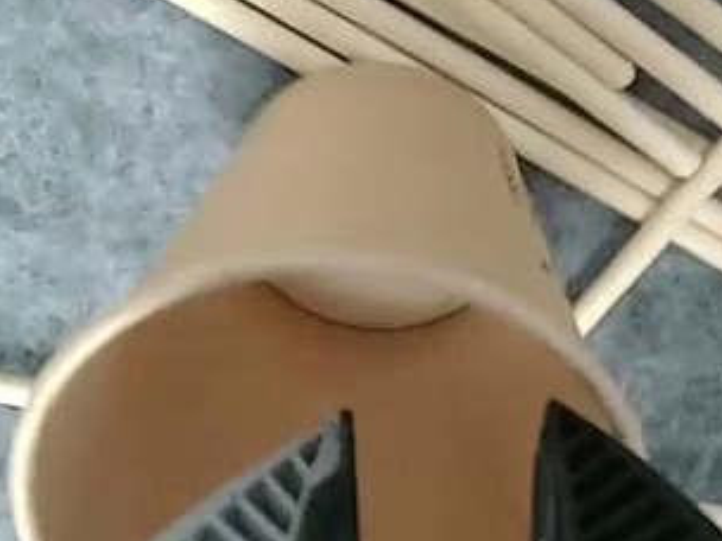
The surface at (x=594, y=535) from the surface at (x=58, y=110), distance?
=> I'd say 13.5 cm.
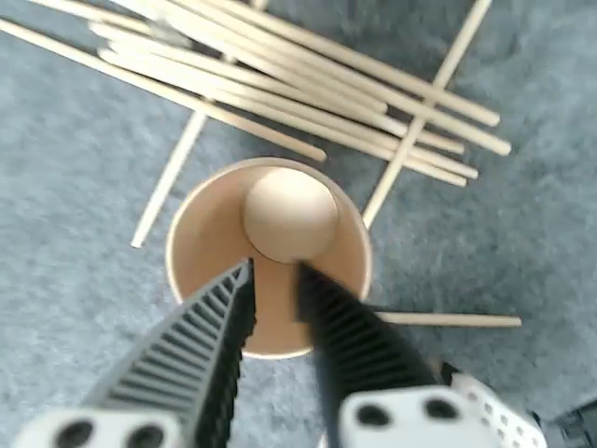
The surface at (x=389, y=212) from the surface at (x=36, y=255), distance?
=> I'd say 20.5 cm.
